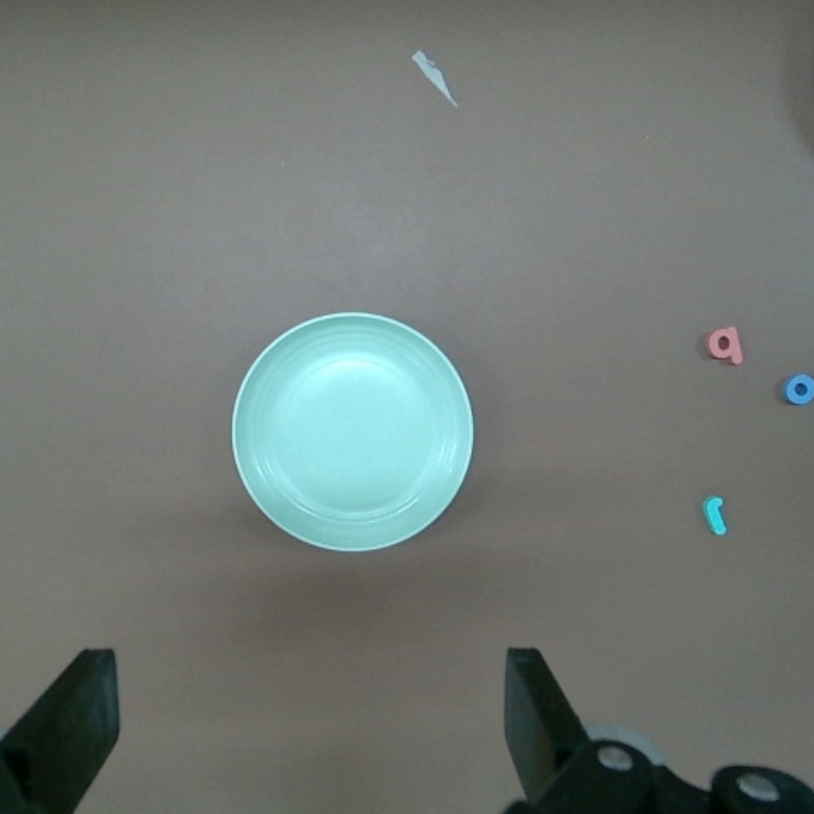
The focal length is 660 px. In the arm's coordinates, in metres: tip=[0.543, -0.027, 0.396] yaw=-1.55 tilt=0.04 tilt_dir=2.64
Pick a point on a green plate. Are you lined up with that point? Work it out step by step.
Green plate: at (351, 416)
Where the gripper would land: (352, 430)
Offset right in the picture ≈ -0.001 m
Offset up in the picture ≈ 0.012 m
Picture right, in the arm's axes = (cos(yaw), sin(yaw)) = (cos(-1.55), sin(-1.55)) = (0.021, -1.000)
Picture up, in the arm's axes = (-sin(yaw), cos(yaw)) = (1.000, 0.021)
Move = offset right × picture right + offset up × picture up = -0.001 × (0.021, -1.000) + 0.012 × (1.000, 0.021) = (0.012, 0.001) m
Goal = tip + move = (0.543, -0.027) + (0.012, 0.001) = (0.555, -0.026) m
Distance to move = √(0.012² + 0.001²) = 0.012 m
Lined up (within 0.02 m)? 0.012 < 0.02, so yes
